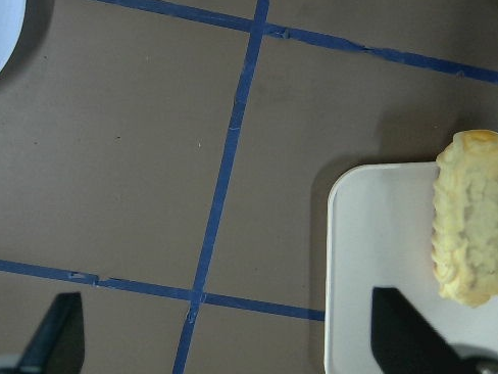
Q1. My fingers vs the bread located at (474, 187): how far apart, left to right?
A1. Right: 0.205 metres

